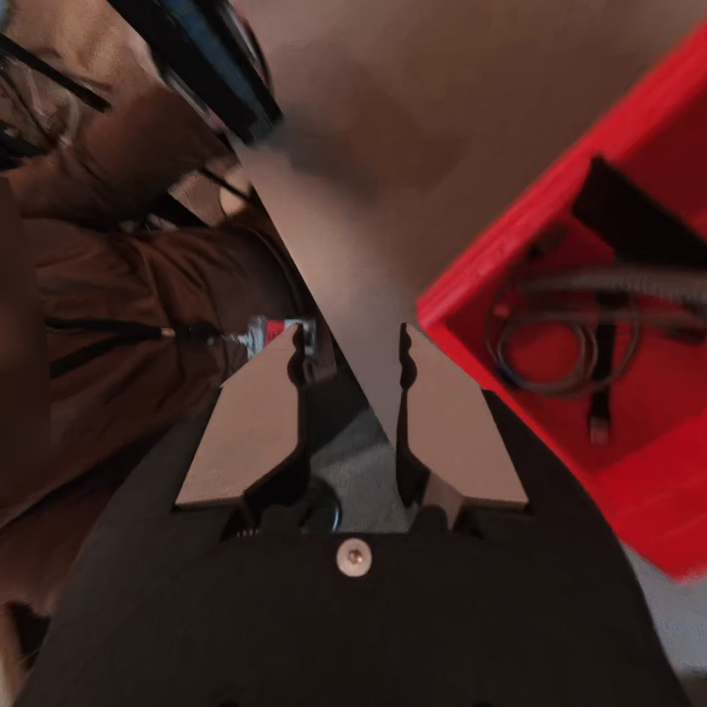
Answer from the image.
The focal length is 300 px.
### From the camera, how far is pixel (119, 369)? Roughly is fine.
36 centimetres

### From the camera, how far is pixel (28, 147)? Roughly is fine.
124 centimetres

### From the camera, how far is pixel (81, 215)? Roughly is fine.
44 centimetres

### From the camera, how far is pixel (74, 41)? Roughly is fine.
169 centimetres

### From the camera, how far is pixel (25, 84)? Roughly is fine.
190 centimetres

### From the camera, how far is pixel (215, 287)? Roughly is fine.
43 centimetres

